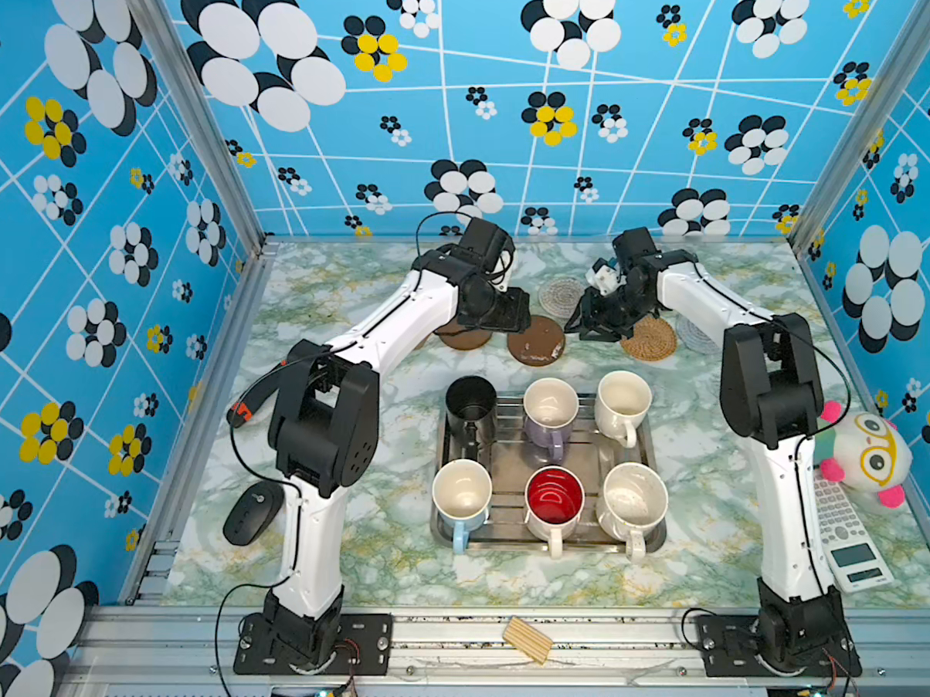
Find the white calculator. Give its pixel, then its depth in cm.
(839, 519), 84.1 cm
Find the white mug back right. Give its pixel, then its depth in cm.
(626, 390), 90.7 cm
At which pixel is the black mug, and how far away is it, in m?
(470, 403), 0.948 m
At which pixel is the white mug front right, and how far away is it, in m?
(634, 500), 0.866 m
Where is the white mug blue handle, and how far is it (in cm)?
(461, 492), 87.5 cm
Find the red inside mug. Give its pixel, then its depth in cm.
(554, 493), 86.4 cm
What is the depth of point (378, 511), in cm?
87.1
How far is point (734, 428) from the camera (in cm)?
65.5
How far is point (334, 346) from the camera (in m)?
0.559
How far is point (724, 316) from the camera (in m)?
0.668
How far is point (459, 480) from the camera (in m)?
0.816
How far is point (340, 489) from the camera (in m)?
0.567
